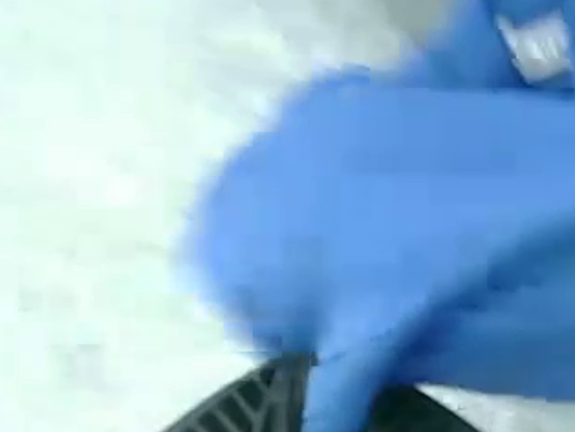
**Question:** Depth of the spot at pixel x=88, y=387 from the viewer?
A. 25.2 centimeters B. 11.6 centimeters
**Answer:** A

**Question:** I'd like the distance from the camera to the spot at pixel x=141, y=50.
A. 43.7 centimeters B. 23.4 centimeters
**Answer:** B

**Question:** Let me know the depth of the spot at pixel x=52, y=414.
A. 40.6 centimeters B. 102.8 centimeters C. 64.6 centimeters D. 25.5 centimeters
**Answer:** D

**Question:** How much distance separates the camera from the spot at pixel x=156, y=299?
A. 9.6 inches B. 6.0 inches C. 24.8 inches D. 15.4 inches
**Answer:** A

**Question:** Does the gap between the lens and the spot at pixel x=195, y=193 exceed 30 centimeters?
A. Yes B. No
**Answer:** B

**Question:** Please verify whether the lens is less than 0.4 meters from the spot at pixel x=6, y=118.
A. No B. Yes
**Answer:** B

